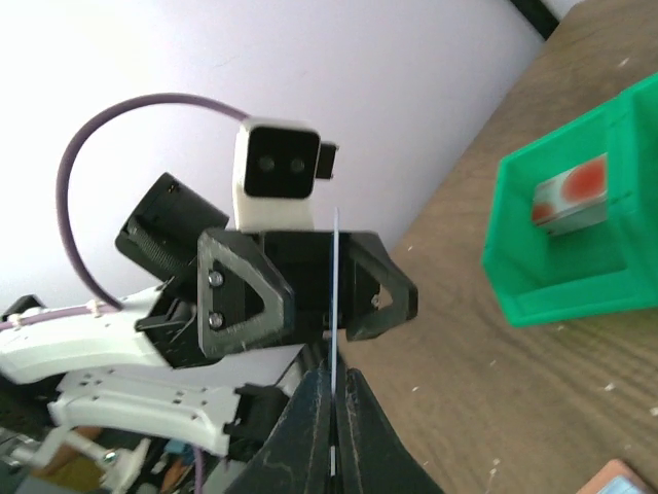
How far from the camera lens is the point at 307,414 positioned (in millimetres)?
70

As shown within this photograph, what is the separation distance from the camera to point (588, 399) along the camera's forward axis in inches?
11.97

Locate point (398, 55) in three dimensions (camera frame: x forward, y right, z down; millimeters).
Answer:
(707, 127, -340)

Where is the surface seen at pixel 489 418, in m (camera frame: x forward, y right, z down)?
(0.366, 0.150, 0.157)

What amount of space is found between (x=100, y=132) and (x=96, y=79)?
0.258ft

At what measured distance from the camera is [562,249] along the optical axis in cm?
40.0

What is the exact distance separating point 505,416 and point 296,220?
266 mm

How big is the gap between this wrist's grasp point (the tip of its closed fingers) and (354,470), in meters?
0.04

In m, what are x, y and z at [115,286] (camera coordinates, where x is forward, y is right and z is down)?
(0.701, -0.372, 0.070)

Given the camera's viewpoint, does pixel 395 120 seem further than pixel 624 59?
Yes

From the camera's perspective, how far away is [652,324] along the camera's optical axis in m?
0.30

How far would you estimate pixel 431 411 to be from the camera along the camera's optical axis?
43.0 cm

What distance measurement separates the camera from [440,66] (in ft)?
2.39

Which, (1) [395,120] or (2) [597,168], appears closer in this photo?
(2) [597,168]

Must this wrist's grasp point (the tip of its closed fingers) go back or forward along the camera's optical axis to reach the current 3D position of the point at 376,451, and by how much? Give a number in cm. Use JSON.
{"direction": "back", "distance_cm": 3.6}

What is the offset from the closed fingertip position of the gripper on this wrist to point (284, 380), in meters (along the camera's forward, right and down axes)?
(0.693, -0.086, 0.228)

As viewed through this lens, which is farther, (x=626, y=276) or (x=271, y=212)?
(x=626, y=276)

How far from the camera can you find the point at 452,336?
468mm

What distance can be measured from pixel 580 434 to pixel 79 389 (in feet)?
1.57

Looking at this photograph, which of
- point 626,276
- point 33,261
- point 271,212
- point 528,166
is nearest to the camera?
point 271,212

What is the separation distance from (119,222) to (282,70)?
14.80 inches

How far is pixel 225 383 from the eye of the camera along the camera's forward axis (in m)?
0.80

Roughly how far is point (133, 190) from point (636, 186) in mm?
667

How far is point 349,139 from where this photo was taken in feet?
2.38

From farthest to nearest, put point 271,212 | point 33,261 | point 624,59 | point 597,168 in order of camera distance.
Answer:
1. point 33,261
2. point 624,59
3. point 597,168
4. point 271,212

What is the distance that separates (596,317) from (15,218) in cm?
79.5

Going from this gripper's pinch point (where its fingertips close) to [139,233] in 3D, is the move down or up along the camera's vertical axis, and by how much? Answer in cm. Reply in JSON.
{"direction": "up", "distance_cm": 4.4}
